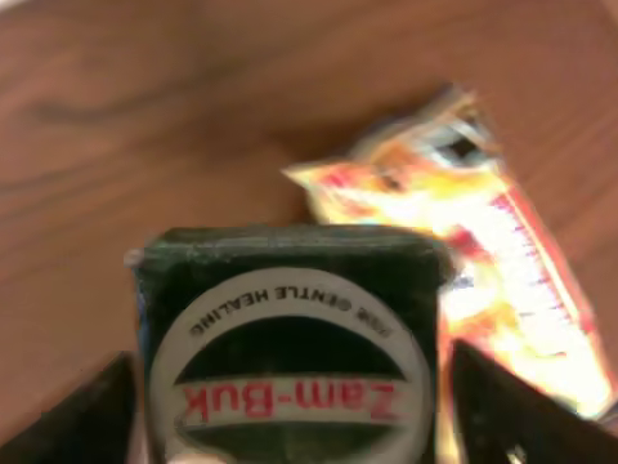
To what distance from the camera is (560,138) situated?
305 millimetres

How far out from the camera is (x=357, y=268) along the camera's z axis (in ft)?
0.241

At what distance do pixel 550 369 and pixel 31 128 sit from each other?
0.337 m

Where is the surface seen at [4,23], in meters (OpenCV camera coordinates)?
(-0.189, -0.129, 0.245)

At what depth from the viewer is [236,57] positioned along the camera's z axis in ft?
0.887

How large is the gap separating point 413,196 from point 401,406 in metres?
0.168

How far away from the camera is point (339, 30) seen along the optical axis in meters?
0.286

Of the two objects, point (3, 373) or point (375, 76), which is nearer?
point (3, 373)

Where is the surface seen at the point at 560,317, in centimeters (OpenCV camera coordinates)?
(14.7, 5.0, 25.2)

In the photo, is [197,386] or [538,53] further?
[538,53]

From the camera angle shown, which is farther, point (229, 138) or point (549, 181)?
point (549, 181)

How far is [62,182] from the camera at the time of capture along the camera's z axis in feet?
0.792

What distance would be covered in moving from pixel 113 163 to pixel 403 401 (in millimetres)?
232

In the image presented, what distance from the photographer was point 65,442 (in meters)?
0.060

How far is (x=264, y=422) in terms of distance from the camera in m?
0.073

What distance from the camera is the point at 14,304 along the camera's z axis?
0.749 feet

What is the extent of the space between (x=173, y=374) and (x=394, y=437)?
0.041 m

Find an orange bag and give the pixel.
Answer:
[507,245]
